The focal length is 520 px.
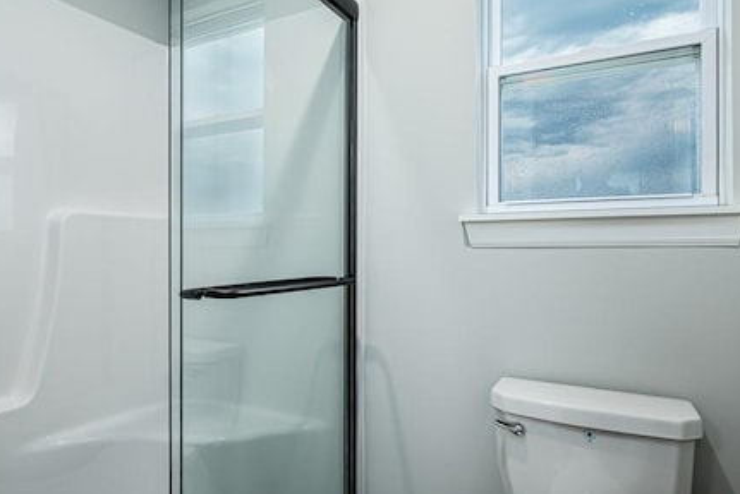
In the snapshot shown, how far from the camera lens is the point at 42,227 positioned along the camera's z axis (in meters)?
1.50

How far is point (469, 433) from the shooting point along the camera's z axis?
1.57 m

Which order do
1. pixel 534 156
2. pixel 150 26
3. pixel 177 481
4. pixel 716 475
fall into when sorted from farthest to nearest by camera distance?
pixel 150 26 > pixel 534 156 > pixel 716 475 > pixel 177 481

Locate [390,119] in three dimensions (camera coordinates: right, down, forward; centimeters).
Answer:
(6, -41, 169)

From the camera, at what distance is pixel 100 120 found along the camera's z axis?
170cm

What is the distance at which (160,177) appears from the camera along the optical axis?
1927 mm

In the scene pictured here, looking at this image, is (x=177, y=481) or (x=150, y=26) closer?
(x=177, y=481)

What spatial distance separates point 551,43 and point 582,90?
0.17 metres

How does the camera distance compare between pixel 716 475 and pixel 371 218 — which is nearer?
pixel 716 475

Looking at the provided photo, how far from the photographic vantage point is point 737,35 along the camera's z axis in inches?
54.1

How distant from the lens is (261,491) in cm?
129

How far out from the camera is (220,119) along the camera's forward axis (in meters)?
1.11

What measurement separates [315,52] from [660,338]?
3.97ft

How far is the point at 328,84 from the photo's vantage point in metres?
1.59

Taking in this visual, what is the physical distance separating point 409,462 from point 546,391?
1.71ft

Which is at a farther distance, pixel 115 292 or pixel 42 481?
pixel 115 292

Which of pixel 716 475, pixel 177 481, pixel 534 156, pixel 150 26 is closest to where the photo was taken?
pixel 177 481

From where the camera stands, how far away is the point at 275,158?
4.34 feet

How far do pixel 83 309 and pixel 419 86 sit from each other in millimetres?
1316

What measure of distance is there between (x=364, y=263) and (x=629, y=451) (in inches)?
34.4

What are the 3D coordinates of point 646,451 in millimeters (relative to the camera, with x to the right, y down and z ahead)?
(616, 466, 1250)

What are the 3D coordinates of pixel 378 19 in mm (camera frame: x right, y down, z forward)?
(18, -743, 1711)

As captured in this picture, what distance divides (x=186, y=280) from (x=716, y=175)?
4.36ft
